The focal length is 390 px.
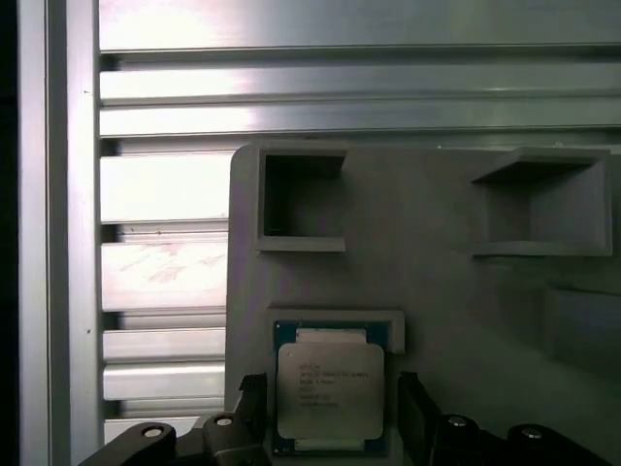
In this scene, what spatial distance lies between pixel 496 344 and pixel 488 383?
18mm

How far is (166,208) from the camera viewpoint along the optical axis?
0.578 ft

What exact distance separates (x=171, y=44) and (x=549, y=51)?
0.591 ft

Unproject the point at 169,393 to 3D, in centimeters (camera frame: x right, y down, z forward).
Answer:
(-6.3, 7.1, 17.4)

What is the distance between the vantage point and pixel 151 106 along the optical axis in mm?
178

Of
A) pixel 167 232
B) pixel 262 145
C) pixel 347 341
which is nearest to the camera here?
pixel 262 145

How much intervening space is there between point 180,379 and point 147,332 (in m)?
0.03

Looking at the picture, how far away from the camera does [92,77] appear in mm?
178

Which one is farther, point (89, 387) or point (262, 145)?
point (89, 387)

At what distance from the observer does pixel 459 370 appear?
170 mm

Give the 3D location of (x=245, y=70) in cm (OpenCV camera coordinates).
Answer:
(-2.9, -7.8, 18.0)

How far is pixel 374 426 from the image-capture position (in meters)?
0.15

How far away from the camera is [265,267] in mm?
170

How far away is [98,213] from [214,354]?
84mm

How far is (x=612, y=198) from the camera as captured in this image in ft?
0.57

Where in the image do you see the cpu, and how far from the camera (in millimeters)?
(328, 392), 153 millimeters

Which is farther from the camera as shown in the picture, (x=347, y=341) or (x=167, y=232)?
(x=167, y=232)

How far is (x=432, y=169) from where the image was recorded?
17.3cm
